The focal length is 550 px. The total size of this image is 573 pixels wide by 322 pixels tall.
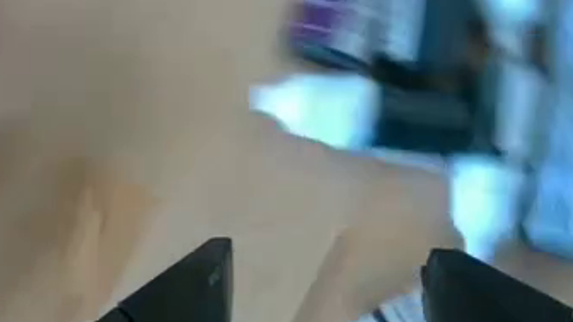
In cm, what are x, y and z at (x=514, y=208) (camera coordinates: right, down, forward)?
(5.3, 1.1, 12.8)

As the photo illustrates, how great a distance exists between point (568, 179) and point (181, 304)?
8.9 cm

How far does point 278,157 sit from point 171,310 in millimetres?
67

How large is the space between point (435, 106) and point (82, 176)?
84 millimetres

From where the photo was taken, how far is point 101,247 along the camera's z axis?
0.133 metres

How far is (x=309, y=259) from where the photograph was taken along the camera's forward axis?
0.139 metres

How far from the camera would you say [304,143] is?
0.449 feet

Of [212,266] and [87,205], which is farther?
[87,205]

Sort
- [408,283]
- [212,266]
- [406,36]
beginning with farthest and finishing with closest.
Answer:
[408,283], [406,36], [212,266]

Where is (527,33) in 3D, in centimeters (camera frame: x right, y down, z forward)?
(5.5, -2.9, 12.7)

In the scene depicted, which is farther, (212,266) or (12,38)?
(12,38)

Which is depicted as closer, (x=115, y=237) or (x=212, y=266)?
(x=212, y=266)

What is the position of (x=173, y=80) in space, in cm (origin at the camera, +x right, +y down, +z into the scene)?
(-2.7, -1.9, 13.2)

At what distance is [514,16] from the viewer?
12.7 cm

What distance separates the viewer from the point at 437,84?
12.4 cm

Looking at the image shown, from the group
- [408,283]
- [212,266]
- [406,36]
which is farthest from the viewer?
[408,283]

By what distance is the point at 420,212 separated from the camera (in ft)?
0.465

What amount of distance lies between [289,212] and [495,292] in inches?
2.51

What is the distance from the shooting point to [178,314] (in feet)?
0.237

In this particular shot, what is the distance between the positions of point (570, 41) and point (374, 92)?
0.045 m

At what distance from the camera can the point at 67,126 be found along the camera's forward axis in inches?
5.10

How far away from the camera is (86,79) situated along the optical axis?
12.9 centimetres
